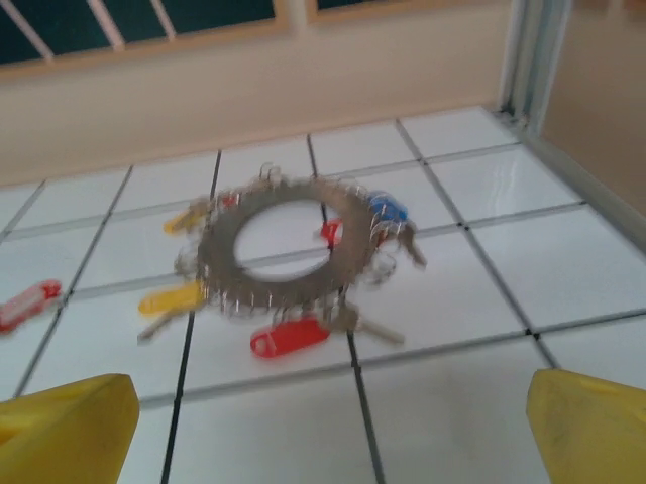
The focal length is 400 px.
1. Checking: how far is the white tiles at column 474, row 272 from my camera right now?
0.260 meters from the camera.
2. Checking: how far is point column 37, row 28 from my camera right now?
0.388 meters from the camera.
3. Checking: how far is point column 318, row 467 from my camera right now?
0.182 meters from the camera.
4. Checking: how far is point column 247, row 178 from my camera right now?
0.389 meters from the camera.
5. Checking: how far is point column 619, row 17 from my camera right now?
0.337 meters from the camera.
